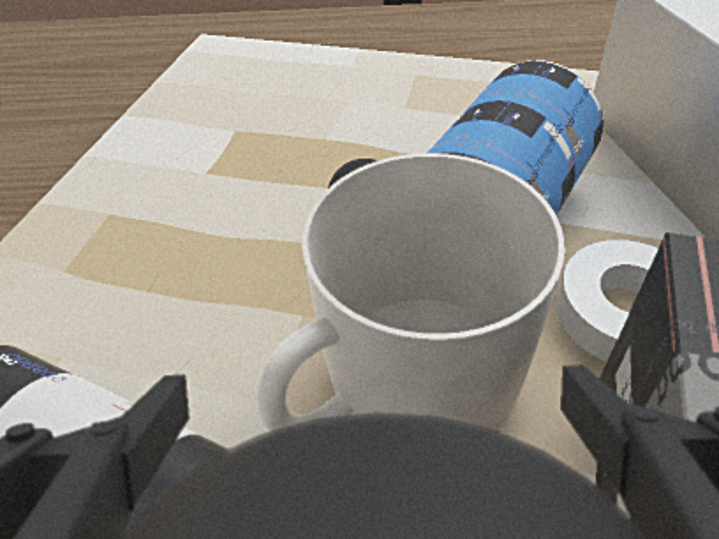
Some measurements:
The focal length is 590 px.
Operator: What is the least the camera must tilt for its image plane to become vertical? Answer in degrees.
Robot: 48
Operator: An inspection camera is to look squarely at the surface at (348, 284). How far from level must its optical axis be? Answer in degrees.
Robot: 2
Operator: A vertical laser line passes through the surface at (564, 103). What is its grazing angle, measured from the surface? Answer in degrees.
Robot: 60
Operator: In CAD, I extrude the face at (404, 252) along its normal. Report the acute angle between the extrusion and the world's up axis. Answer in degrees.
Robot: 88
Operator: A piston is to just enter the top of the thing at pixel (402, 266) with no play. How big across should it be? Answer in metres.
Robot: 0.089
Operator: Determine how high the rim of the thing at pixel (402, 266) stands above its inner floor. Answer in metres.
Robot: 0.090
